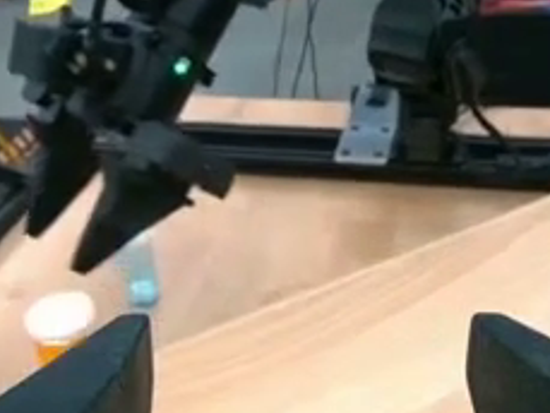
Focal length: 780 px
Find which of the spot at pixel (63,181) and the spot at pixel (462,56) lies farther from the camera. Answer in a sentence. Given the spot at pixel (63,181) and the spot at pixel (462,56), the farther one from the lens is the spot at pixel (462,56).
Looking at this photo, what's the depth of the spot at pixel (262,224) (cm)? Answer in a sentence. The estimated depth of the spot at pixel (262,224) from the camera is 69.4 centimeters.
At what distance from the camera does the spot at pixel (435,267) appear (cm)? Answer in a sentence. Relative to the camera, the spot at pixel (435,267) sits at a depth of 37.6 centimeters.
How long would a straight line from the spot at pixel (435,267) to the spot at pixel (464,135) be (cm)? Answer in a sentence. distance from the spot at pixel (435,267) to the spot at pixel (464,135) is roughly 42.0 centimeters
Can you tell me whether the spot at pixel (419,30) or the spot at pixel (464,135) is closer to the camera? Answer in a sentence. In the depth comparison of the spot at pixel (419,30) and the spot at pixel (464,135), the closer one is the spot at pixel (419,30).
